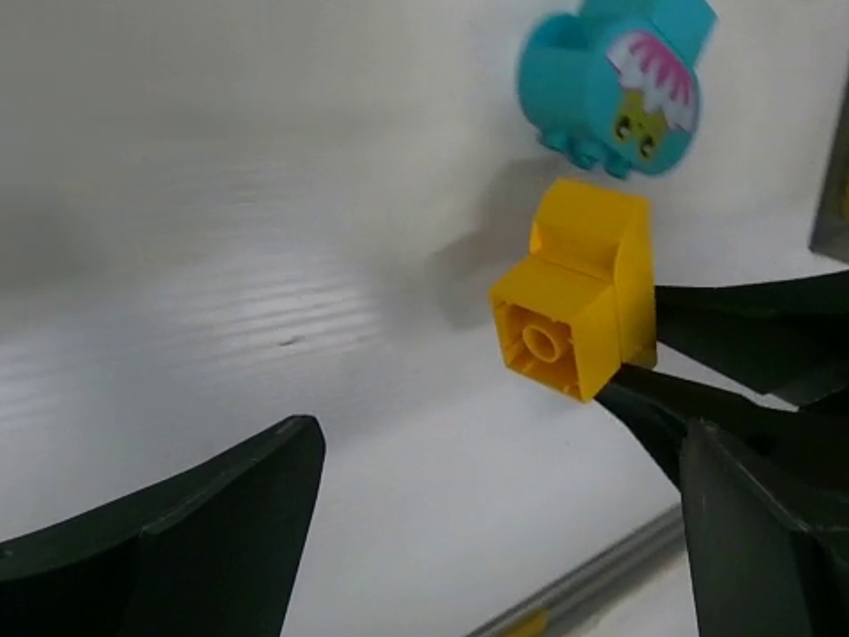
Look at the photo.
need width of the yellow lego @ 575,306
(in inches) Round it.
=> 2 inches.
